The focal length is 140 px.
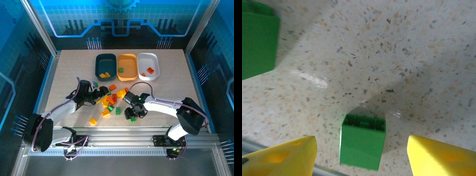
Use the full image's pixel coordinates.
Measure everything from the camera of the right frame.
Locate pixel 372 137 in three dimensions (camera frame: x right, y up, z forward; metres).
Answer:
(0.009, -0.033, 0.100)

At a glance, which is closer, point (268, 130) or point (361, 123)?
point (361, 123)

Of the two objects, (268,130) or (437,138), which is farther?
(268,130)

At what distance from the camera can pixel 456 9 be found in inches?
3.09

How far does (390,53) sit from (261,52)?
0.084 metres

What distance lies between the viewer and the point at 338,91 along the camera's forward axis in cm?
10.8

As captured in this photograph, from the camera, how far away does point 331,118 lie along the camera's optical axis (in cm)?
11.8

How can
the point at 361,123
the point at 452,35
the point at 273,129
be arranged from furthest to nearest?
the point at 273,129, the point at 361,123, the point at 452,35

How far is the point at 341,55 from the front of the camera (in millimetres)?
98

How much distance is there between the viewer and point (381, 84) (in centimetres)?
10.1

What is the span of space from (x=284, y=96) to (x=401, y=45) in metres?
0.098

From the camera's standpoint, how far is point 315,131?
12.6cm

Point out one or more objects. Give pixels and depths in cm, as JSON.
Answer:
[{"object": "lone green brick", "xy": [362, 147], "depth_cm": 10.4}]

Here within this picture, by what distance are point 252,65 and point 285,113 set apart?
49 millimetres

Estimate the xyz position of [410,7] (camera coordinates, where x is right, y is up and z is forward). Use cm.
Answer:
(2.9, 4.7, 8.1)

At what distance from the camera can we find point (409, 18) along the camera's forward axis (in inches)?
3.28

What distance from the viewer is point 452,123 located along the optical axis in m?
0.103

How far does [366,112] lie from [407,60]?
0.048 m
